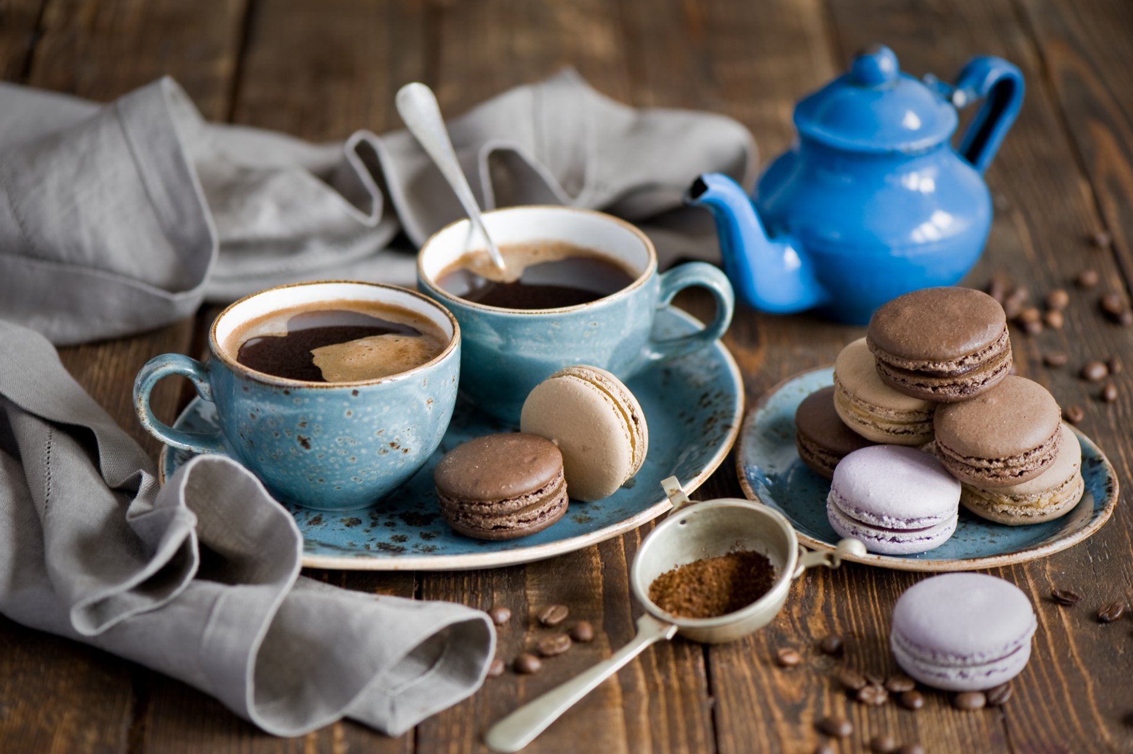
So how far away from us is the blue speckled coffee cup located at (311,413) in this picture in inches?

22.2

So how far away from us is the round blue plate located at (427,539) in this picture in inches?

23.1

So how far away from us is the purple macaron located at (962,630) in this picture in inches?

20.9

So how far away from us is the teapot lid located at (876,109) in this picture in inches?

26.8

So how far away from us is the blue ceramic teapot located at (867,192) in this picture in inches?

27.3

